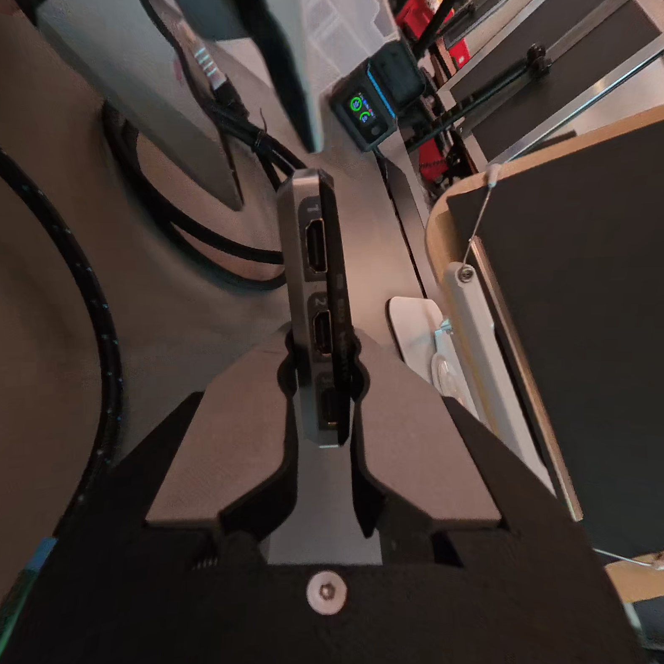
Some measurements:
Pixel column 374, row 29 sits 0.284 m from the camera.
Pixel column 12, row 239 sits 0.123 m from the camera.
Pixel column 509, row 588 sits 0.051 m from the camera.
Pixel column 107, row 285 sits 0.143 m from the camera.
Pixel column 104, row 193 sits 0.158 m from the camera.
